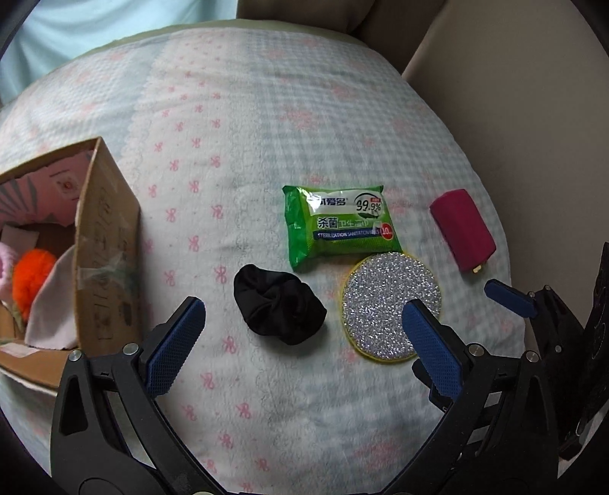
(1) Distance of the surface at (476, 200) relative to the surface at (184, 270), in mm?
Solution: 411 millimetres
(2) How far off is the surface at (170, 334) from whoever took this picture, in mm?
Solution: 78 millimetres
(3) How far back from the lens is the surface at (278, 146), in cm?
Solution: 25.7 centimetres
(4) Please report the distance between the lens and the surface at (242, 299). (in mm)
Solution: 167 millimetres
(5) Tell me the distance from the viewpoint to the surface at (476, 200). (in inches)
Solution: 12.0 inches
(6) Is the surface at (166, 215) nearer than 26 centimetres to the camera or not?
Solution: Yes
